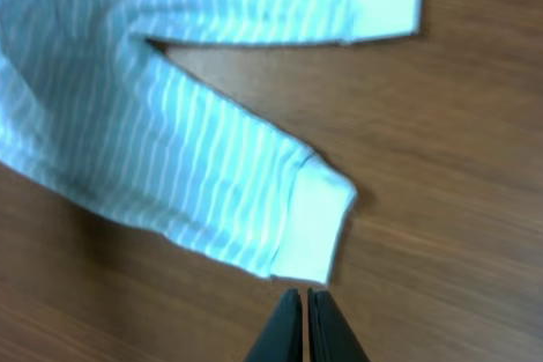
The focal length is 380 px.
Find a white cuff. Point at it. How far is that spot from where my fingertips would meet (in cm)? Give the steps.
Where the fingertips would meet: at (312, 306), depth: about 9.5 cm
White cuff: at (322, 197), depth: about 20.9 cm
Ahead = object depth - fingertip depth = 20.9 - 9.5 = 11.4 cm
Right of the fingertips: about 0.6 cm
Down from the fingertips: about -1.9 cm
Total distance = sqrt(ahead^2 + right^2 + down^2) = sqrt(11.4^2 + 0.6^2 + (-1.9)^2) = 11.6 cm
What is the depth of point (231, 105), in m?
0.226
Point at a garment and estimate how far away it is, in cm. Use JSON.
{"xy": [71, 102], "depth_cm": 25.4}
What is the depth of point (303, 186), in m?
0.214
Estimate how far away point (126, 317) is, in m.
0.257
